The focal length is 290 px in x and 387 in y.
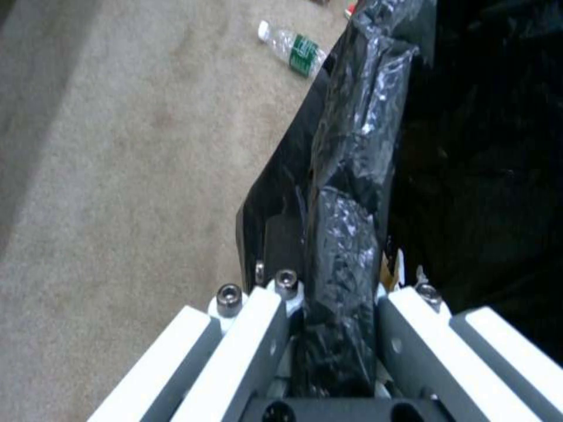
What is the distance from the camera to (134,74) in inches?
23.27

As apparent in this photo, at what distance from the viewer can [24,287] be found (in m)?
0.43

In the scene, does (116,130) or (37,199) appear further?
(116,130)

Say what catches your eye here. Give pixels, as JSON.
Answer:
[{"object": "black bag", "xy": [346, 193]}]

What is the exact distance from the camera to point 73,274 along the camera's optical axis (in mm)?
452

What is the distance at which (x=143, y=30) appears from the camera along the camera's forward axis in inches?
24.86

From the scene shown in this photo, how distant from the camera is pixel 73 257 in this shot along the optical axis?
1.506ft

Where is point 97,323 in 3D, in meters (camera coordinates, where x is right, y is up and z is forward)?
(-0.281, -0.131, 0.439)

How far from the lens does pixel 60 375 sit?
409 millimetres

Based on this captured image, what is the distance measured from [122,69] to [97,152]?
6.09 inches

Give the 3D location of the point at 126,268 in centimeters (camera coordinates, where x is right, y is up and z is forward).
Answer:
(-25.3, -7.2, 47.3)

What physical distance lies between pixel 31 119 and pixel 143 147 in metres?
0.19

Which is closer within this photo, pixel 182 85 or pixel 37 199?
pixel 37 199

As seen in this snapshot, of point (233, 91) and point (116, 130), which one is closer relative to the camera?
point (116, 130)

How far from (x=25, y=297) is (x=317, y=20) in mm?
775

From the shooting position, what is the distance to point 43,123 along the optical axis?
20.26 inches

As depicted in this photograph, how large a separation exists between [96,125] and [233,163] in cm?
26.0

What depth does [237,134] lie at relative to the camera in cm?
60.5
